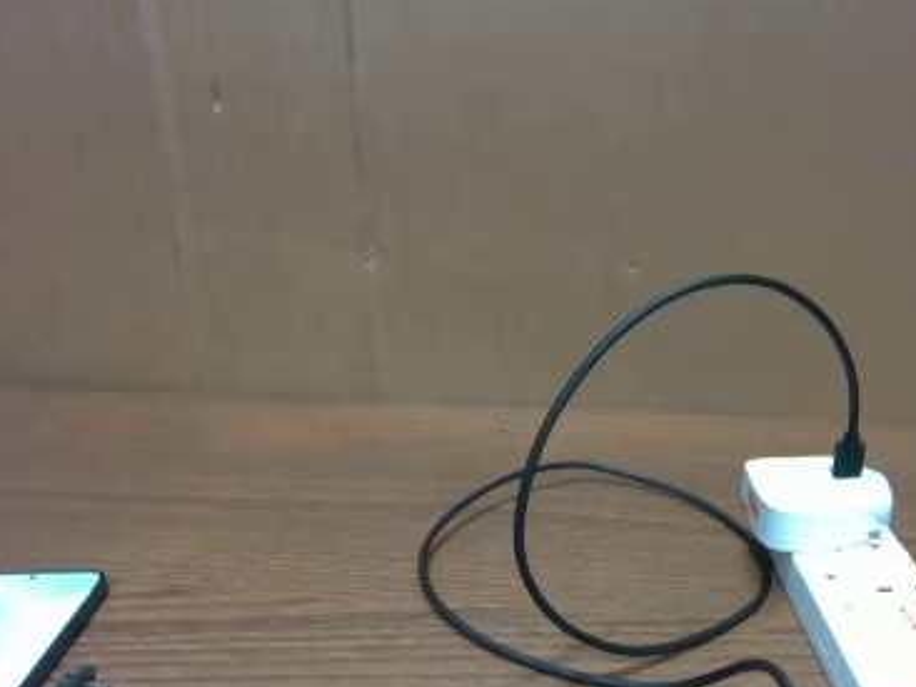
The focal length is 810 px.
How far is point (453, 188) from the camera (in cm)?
56.8
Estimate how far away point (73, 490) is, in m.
0.510
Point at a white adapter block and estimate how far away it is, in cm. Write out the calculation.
Position in the image: (812, 508)
Edge pixels: (745, 504), (892, 504)
Span in pixels = 892 - 745 = 147 px
Physical span ≈ 7.1 cm
Distance = focal length * physical span / span in pixels = 810 * 7.1 / 147 = 39.1 cm
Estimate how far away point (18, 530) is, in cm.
47.1
